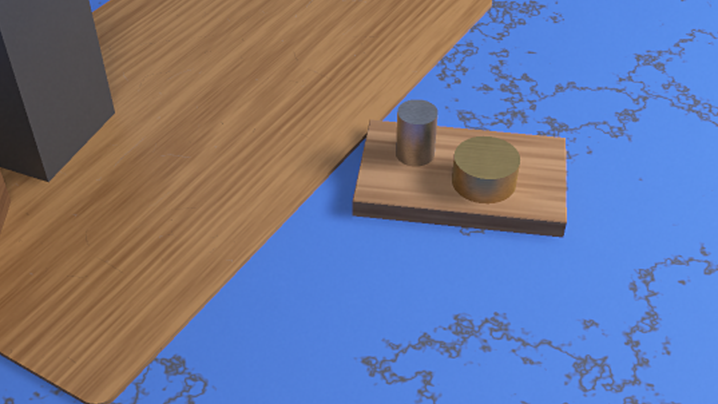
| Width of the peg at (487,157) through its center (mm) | 33 |
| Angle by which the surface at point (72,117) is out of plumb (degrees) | 0 |
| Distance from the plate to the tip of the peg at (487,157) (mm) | 16 |
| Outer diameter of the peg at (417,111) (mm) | 20 |
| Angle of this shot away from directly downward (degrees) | 47 |
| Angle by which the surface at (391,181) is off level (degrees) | 0 |
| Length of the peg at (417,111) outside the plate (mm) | 27 |
